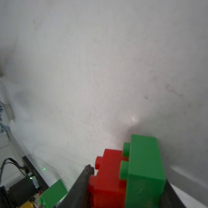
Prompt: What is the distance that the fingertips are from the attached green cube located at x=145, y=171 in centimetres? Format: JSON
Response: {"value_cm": 4.1}

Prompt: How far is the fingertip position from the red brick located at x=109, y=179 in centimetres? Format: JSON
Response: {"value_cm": 2.8}

